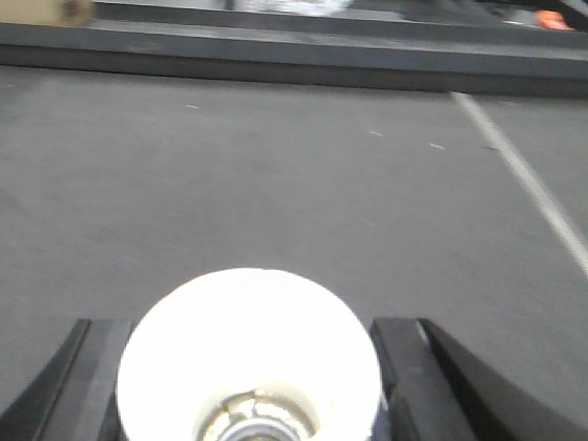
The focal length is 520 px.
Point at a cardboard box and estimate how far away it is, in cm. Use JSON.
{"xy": [22, 1], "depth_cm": 89.9}
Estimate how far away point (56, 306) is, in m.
0.528
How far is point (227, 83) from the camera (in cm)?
97.6
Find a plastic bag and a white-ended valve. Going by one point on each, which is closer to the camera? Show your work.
Plastic bag: pixel (301, 3), depth ≈ 155.5 cm
White-ended valve: pixel (248, 383), depth ≈ 12.6 cm
Compare the depths: 12.6 < 155.5
Answer: white-ended valve
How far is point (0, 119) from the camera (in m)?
0.821
